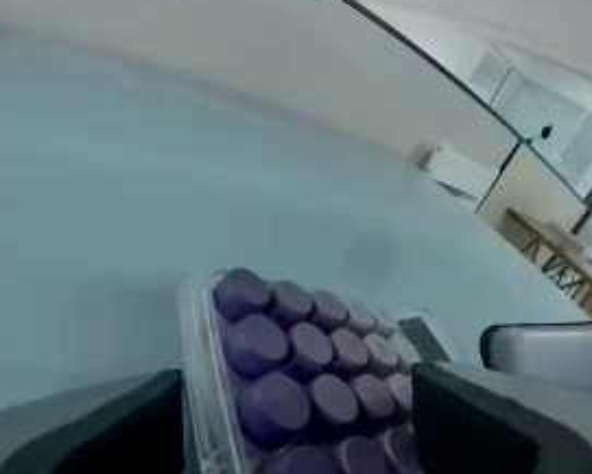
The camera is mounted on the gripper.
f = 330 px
> Camera distance of pixel 518,138?
a. 196 centimetres b. 101 centimetres c. 52 centimetres
b. 101 centimetres
> Tell me if pixel 505,228 is nearer to the camera than 90 centimetres.
a. Yes b. No
b. No
> How much farther into the scene does pixel 542,16 lie than pixel 416,267?
a. 344 centimetres b. 230 centimetres
b. 230 centimetres
> How much distance separates the camera from pixel 392,101?
a. 69 centimetres b. 41 centimetres
a. 69 centimetres
> Pixel 84,105 or pixel 245,16, farther from camera?
a. pixel 245,16 b. pixel 84,105
a. pixel 245,16
